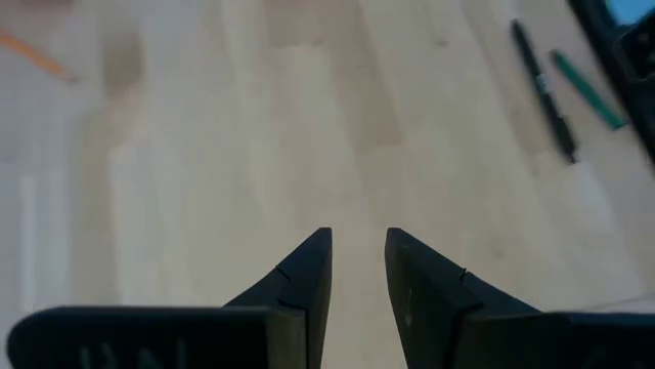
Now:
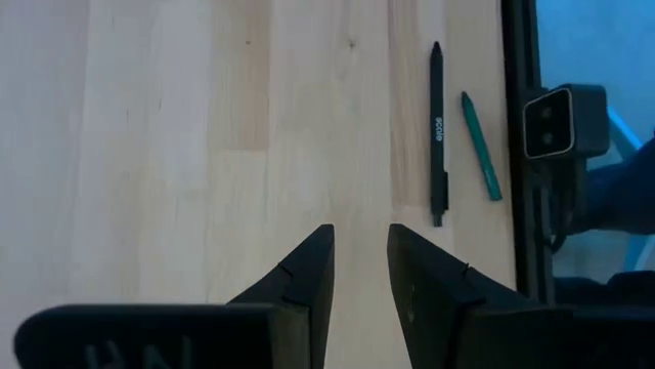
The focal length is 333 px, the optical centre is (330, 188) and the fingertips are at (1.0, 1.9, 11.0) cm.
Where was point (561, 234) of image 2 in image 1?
out of view
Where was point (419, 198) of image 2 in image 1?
[546, 145]
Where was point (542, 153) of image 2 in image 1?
[648, 73]
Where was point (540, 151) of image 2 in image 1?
[646, 71]
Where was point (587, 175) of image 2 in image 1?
out of view
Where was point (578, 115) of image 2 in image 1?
out of view
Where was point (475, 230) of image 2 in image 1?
[609, 157]
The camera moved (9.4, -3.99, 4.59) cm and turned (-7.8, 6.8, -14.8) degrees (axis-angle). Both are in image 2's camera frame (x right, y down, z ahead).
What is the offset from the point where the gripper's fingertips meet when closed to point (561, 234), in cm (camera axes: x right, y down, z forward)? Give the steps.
In image 1: out of view, so can't triangulate
Depth by eye ≈ 24.8 cm
Right of the camera ≈ 17.4 cm
Down from the camera ≈ 3.5 cm
From the fingertips = (right, down, depth) - fingertips = (17.4, 3.5, 24.8) - (1.0, 1.9, 11.0) = (16.4, 1.6, 13.8) cm
Is that point where the fingertips would close? no
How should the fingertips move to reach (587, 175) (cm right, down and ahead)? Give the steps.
In image 1: out of view, so can't triangulate
Depth by eye ≈ 22.3 cm
Right of the camera ≈ 17.5 cm
Down from the camera ≈ -0.8 cm
From the fingertips = (right, down, depth) - fingertips = (17.5, -0.8, 22.3) - (1.0, 1.9, 11.0) = (16.5, -2.7, 11.3) cm
Is that point where the fingertips would close? no
